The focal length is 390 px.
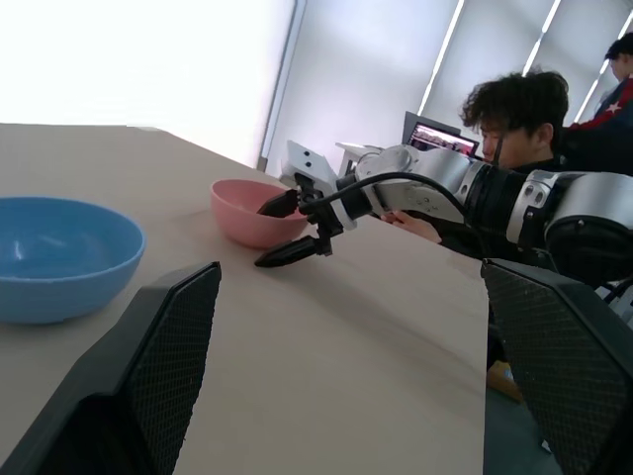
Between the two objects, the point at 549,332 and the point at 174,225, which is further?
the point at 174,225

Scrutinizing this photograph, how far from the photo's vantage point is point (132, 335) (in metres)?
0.065

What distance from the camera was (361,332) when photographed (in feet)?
1.242

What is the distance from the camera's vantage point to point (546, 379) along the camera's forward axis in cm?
7.4

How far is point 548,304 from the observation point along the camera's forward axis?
0.245ft

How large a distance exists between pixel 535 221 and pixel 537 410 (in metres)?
0.280

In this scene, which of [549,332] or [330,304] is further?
[330,304]

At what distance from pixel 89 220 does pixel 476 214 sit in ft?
1.127

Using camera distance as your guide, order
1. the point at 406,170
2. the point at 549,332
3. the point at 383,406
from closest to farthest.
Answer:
the point at 549,332 < the point at 383,406 < the point at 406,170

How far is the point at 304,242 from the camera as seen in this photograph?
437 millimetres

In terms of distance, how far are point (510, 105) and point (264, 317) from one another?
836 millimetres

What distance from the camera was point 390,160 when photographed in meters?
0.390

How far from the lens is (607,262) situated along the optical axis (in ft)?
0.939

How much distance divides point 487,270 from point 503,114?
949 millimetres

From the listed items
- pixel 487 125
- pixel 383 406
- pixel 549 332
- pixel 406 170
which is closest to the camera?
pixel 549 332

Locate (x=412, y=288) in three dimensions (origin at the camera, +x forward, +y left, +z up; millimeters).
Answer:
(501, -123, -63)

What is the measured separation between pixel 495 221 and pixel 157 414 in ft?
1.089

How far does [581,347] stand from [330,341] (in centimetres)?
29.5

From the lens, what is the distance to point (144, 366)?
2.42 inches

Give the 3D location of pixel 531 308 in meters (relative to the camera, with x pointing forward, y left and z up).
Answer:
(0.080, -0.044, -0.014)

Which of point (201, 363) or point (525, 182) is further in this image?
point (525, 182)

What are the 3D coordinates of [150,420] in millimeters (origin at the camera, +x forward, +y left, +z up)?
(63, 27, -29)

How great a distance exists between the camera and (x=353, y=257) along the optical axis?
53.6 cm
